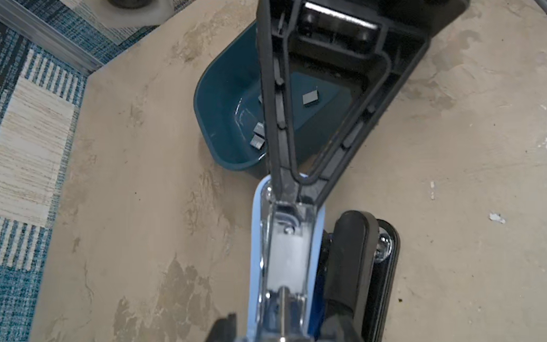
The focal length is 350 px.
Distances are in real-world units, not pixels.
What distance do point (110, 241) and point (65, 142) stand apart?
31.4cm

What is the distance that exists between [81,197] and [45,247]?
0.113m

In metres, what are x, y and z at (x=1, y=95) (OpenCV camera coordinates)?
(-0.488, -0.130, 0.639)

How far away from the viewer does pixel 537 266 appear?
0.807ft

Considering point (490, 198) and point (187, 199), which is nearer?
point (490, 198)

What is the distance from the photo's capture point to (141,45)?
69.1 cm

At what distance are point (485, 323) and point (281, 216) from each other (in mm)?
204

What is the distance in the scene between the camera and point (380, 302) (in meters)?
0.285

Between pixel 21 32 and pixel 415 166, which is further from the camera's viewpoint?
pixel 21 32

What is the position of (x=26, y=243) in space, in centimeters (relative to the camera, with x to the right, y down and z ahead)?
(-40.1, 10.7, 60.0)

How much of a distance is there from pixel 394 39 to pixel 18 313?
65.4cm

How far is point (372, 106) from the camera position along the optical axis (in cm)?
13.1

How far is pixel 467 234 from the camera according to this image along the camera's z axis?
27.5 centimetres

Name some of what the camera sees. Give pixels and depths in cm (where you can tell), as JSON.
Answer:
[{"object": "staples", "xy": [309, 97]}, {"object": "teal tray", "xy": [217, 104], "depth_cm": 43.2}]

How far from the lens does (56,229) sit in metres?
0.595

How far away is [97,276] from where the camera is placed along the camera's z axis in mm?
495

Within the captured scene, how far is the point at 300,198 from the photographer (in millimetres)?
133
